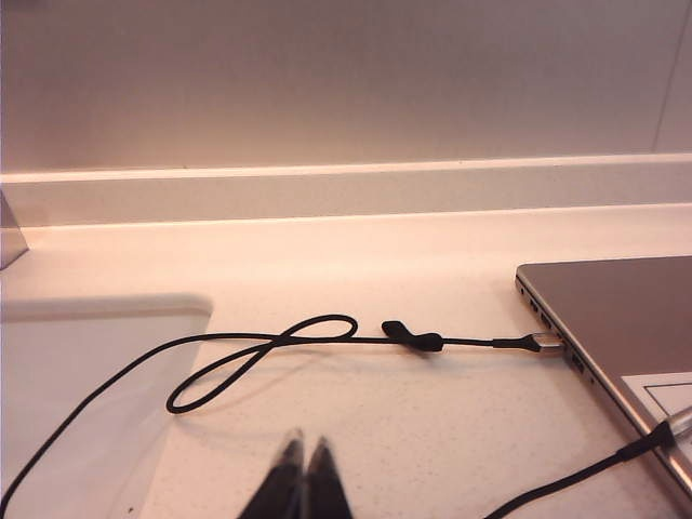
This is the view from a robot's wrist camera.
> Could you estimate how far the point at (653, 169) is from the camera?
It's roughly 52.0 centimeters from the lens.
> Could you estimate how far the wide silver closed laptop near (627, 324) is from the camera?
It's roughly 29.5 centimeters from the lens.
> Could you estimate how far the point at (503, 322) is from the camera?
It's roughly 33.7 centimeters from the lens.
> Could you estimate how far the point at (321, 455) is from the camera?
It's roughly 23.7 centimeters from the lens.
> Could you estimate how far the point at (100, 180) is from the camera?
It's roughly 48.7 centimeters from the lens.
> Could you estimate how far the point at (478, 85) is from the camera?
It's roughly 48.2 centimeters from the lens.
